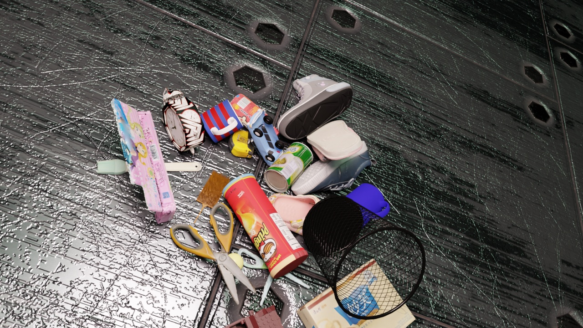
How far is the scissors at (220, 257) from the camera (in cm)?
82.8
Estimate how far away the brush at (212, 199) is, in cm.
91.5
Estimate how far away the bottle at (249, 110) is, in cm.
103.5
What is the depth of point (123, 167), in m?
0.904
